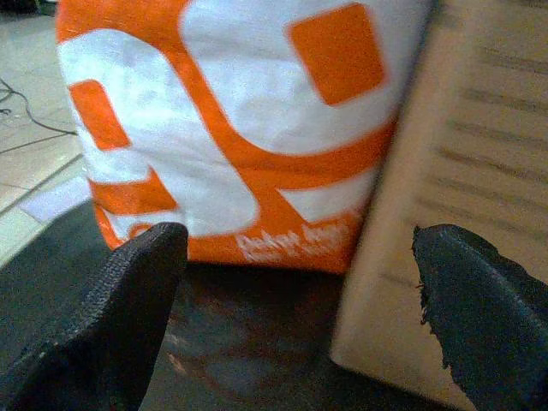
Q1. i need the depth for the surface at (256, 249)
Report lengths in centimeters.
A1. 31.2

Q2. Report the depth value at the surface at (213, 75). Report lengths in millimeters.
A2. 225

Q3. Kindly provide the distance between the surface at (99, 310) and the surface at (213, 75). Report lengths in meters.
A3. 0.193

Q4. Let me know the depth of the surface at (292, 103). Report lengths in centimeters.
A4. 22.6

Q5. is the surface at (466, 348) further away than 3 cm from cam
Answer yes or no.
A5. Yes

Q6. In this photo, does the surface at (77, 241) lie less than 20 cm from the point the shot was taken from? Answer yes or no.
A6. No

